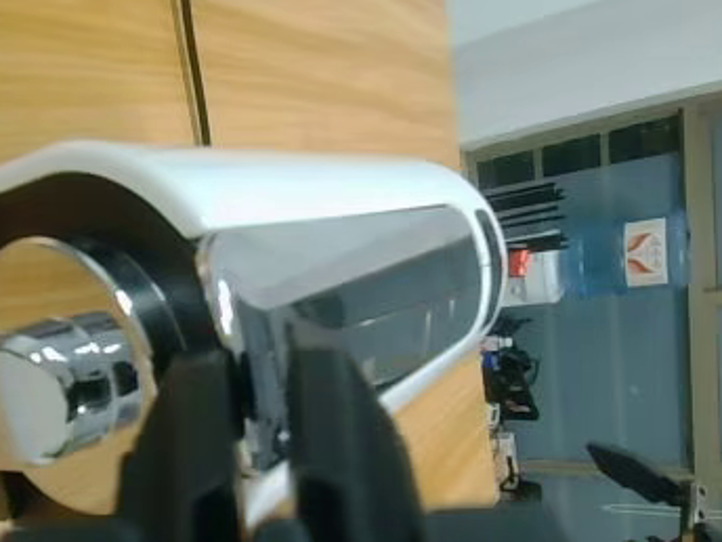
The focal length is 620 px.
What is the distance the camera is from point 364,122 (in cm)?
72.6

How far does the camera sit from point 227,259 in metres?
0.122

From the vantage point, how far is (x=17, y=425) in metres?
0.112

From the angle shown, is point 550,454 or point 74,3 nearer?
point 74,3

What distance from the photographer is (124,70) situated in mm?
402

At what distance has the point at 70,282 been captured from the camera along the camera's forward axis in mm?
124

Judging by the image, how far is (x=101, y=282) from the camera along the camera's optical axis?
0.398 ft

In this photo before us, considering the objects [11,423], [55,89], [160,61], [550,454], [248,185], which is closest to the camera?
[11,423]

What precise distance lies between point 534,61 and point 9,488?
7.502ft

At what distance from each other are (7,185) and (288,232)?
0.210ft

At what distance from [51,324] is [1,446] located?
1.06 inches

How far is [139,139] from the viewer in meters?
0.406

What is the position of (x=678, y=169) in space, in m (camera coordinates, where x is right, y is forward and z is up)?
(1.006, 2.296, 0.306)

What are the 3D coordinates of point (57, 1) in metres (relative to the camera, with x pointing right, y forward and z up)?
(-0.170, 0.361, 0.151)

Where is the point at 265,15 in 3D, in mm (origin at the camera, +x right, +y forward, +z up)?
(-82, 562, 209)

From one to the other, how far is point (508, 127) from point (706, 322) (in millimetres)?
934

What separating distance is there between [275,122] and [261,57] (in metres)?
0.051

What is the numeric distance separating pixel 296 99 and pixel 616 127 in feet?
6.464

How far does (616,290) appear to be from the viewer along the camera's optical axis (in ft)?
7.816

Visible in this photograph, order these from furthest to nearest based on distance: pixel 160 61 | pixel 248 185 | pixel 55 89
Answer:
pixel 160 61
pixel 55 89
pixel 248 185

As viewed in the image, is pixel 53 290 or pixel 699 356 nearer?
pixel 53 290

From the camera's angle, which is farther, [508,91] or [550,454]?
[550,454]

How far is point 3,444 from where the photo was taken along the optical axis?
0.113m
